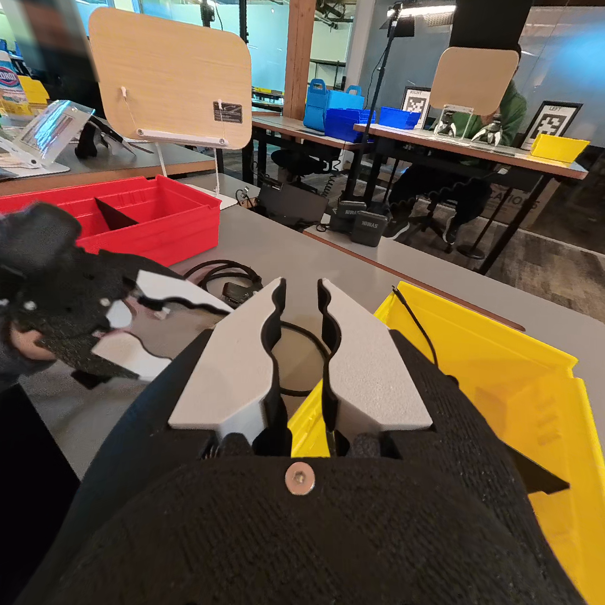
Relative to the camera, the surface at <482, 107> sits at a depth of 1.273m.
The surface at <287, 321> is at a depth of 0.423m.
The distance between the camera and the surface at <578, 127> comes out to 2.516m.
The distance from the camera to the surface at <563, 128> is 1.737m.
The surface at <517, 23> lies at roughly 1.038m from the camera.
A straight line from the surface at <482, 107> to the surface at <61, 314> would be 1.821m long.
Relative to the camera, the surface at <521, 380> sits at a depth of 0.328m.
